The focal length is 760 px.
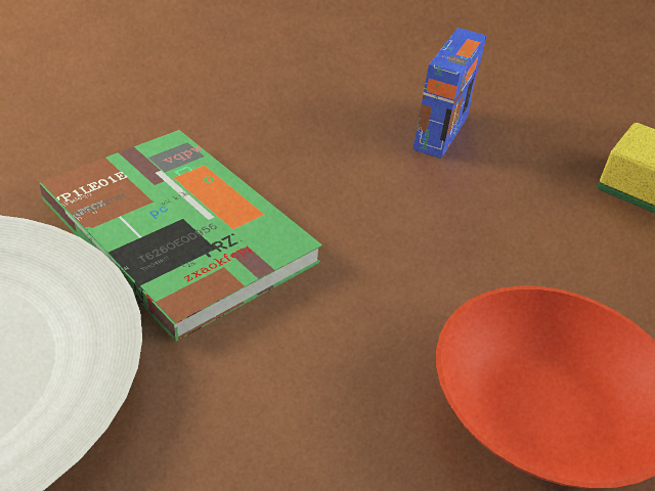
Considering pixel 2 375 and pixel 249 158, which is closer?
pixel 2 375

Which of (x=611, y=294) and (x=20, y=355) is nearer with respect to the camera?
(x=20, y=355)

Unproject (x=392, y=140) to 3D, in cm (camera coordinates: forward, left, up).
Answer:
(67.2, -5.8, 9.3)

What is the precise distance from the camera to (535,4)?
92.0 centimetres

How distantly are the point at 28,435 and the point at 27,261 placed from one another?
138mm

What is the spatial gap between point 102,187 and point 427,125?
270 mm

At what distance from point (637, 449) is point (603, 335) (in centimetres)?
8.0

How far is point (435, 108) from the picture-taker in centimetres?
62.9

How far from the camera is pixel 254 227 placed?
543mm

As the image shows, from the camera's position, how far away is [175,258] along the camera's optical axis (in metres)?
0.51

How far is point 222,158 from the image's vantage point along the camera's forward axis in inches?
24.86

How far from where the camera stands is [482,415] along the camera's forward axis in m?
0.45

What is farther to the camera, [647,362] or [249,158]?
[249,158]

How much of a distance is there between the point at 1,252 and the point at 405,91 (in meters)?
0.40

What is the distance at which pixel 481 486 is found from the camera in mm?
420

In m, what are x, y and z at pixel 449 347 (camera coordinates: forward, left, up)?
(0.460, -0.074, -0.062)

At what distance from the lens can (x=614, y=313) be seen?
482 millimetres
